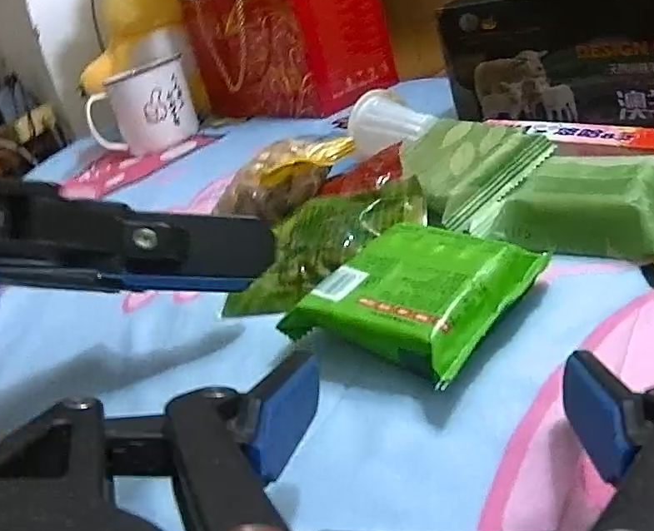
What's the camera's distance to the surface at [496, 357]?
Answer: Somewhere near 7.5 inches.
I want to know how far the surface at [92, 336] is from the camera.
Answer: About 11.7 inches.
Does this frame include the white mug?
Answer: yep
For this image, determine the depth of the black box @ [621, 58].
Answer: It's about 11.1 inches away.
